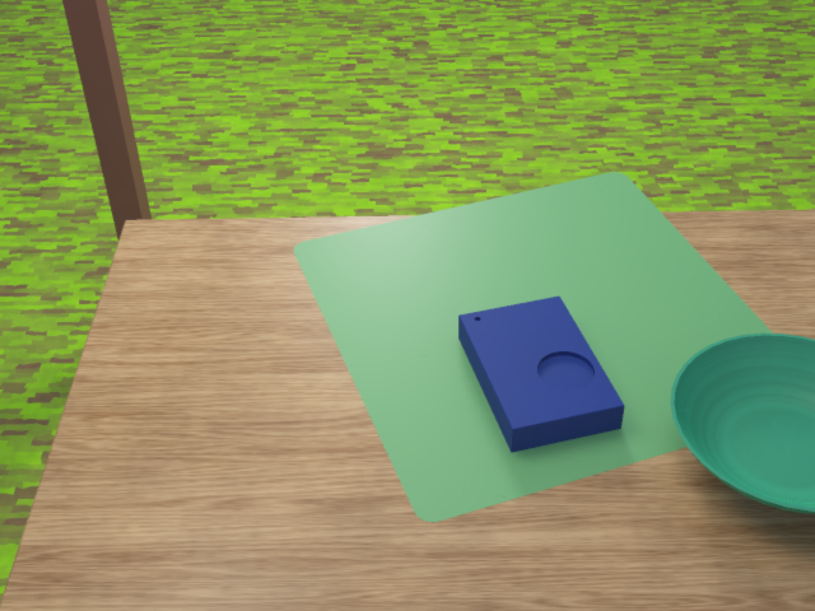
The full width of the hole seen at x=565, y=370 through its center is 0.046 meters.
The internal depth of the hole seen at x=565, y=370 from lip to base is 0.005 meters.
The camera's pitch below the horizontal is 40°.
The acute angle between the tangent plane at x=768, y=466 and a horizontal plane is 0°.
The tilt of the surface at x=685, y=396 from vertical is 38°.
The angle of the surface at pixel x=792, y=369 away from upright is 48°.
